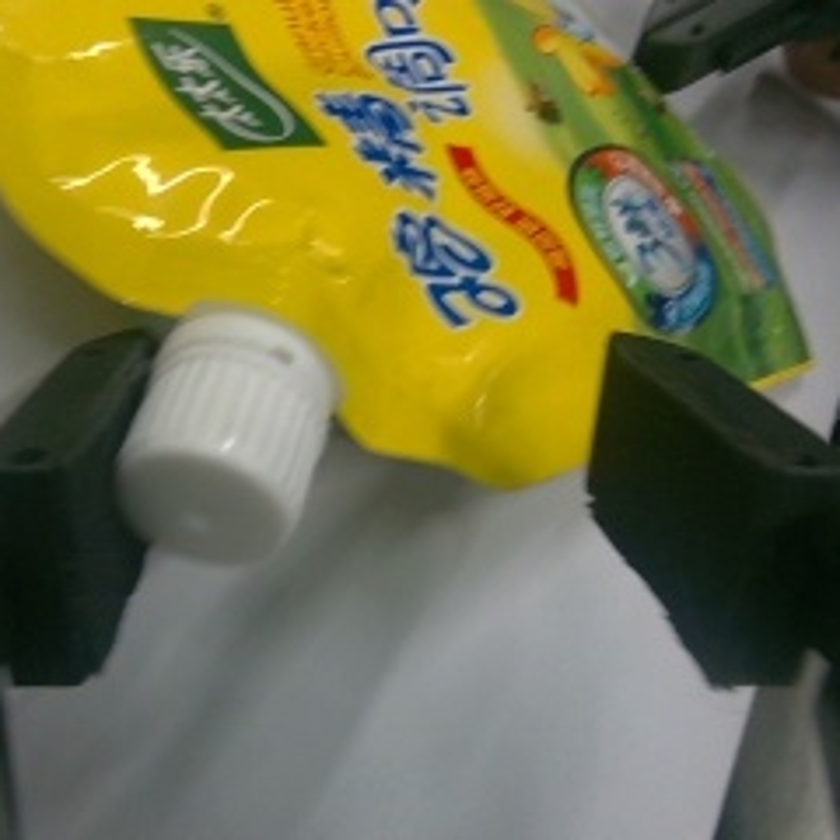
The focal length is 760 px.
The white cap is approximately 0.02 m in width.
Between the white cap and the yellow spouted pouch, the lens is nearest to the white cap.
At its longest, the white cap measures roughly 0.03 m.
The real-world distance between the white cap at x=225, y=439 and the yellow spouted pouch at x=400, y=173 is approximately 0.07 m.
